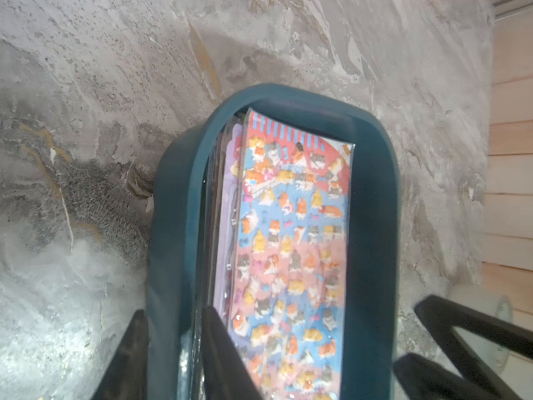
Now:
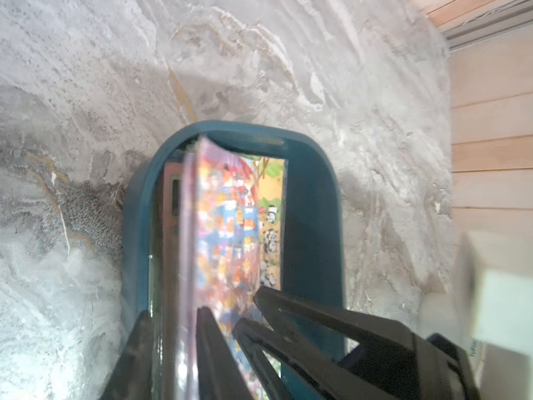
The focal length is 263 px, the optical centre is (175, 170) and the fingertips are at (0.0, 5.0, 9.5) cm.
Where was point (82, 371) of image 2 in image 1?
[90, 378]
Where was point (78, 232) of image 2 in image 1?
[83, 220]
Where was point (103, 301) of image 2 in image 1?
[112, 299]
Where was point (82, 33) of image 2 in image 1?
out of view
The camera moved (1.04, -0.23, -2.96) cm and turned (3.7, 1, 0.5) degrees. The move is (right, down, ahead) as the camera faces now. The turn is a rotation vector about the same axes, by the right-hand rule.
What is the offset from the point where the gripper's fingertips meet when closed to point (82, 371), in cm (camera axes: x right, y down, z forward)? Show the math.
Same point in image 1: (90, 378)
Lens distortion: small
Corrected for the turn = (90, 378) rotated by (-3.7, -1, -0.5) degrees = (82, 409)
Disparity in y = 409 - 371 = 38 px
Pixels from centre = 409 - 170 = 239 px
Depth = (focal length * move down - pixels from centre * move ahead) / disparity = (263 * (-0.23) - 239 * (-2.96)) / 38 = (-60.49 - (-707.44)) / 38 = 646.95 / 38 = 17.0 cm
Right of the camera ≈ -6.0 cm
Down from the camera ≈ 12.1 cm
From the fingertips = (right, down, depth) - fingertips = (-6.0, 12.1, 17.0) - (0.0, 5.0, 9.5) = (-6.0, 7.1, 7.5) cm
Is that point where the fingertips would close? no
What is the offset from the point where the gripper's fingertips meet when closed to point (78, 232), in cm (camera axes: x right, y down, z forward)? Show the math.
Same point in image 1: (83, 220)
Lens distortion: small
Corrected for the turn = (83, 220) rotated by (-3.7, -1, -0.5) degrees = (77, 239)
Disparity in y = 239 - 232 = 7 px, too small to triangulate
Depth ≈ 17.0 cm
Right of the camera ≈ -6.2 cm
Down from the camera ≈ 3.7 cm
From the fingertips = (right, down, depth) - fingertips = (-6.2, 3.7, 17.0) - (0.0, 5.0, 9.5) = (-6.2, -1.3, 7.5) cm
Is that point where the fingertips would close? no
